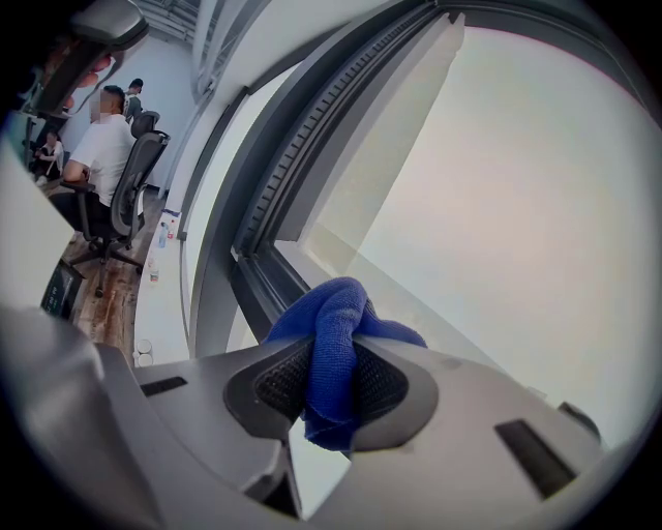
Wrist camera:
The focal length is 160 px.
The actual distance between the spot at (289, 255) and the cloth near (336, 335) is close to 14 centimeters.
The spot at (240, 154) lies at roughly 18 centimeters from the camera.
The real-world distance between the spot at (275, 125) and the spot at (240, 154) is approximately 7 centimeters.
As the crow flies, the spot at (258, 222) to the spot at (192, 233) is 134 centimeters.
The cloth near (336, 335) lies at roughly 9 centimeters from the camera.
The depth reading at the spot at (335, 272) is 20 centimeters.
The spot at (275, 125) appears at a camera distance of 15 centimeters.
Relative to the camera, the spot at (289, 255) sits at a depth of 20 centimeters.
